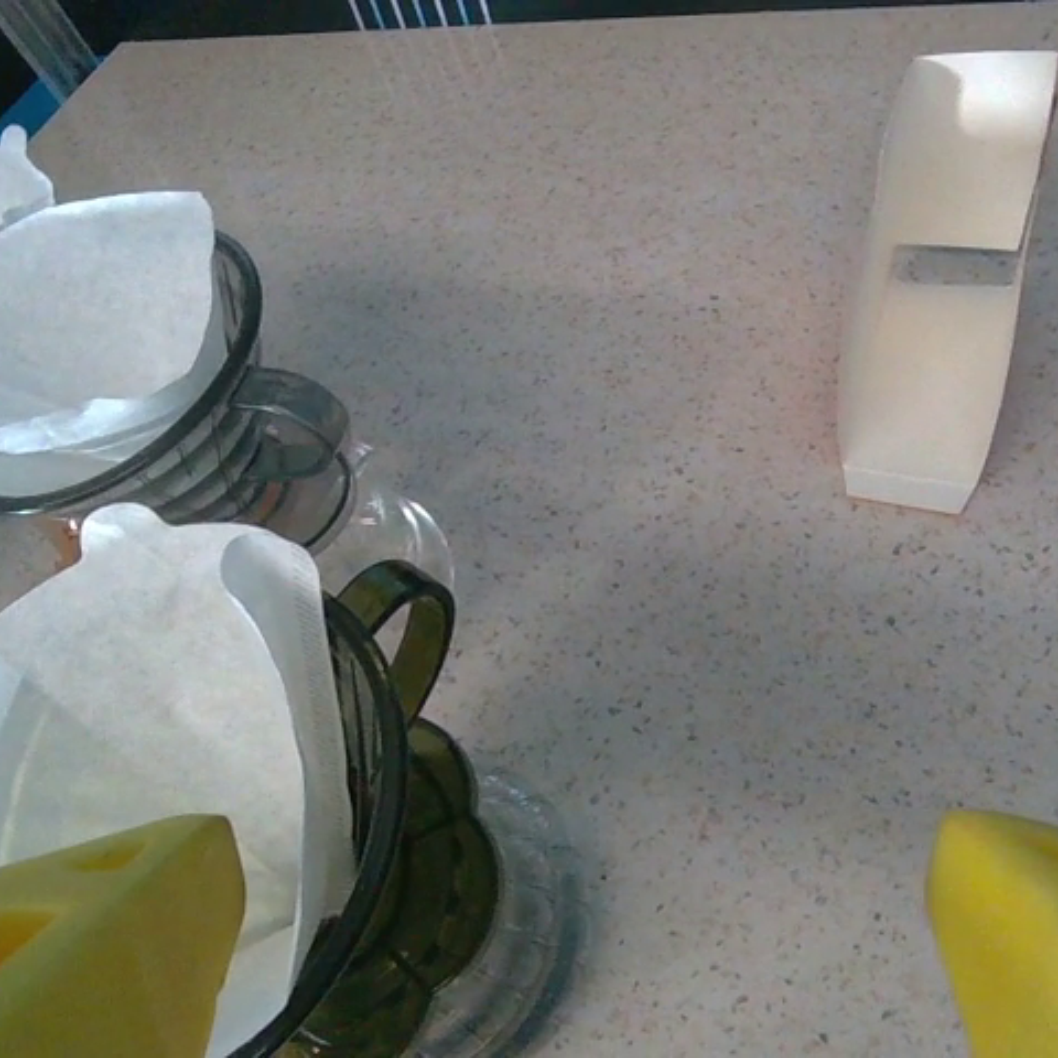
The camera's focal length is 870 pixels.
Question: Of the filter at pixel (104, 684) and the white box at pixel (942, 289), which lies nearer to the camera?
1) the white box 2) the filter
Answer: 2

